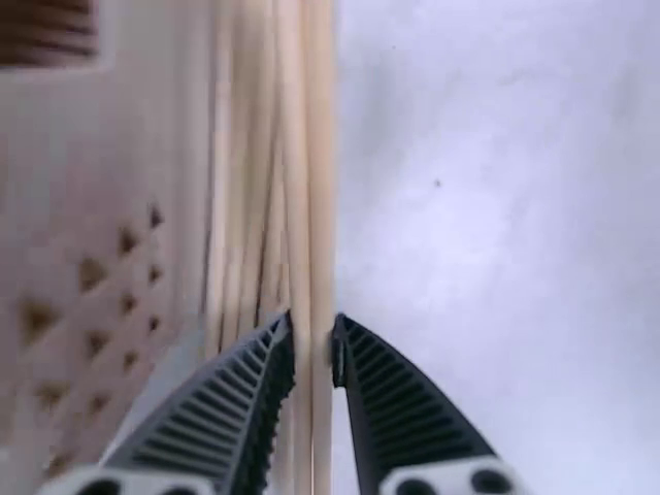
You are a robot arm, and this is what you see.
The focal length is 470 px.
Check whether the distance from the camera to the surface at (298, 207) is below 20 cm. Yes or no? yes
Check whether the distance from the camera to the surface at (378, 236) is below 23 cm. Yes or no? yes
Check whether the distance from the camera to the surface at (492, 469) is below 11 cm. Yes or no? yes
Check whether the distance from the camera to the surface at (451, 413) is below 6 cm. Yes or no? no
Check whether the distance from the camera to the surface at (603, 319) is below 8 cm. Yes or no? no
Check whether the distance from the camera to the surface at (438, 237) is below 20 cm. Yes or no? yes
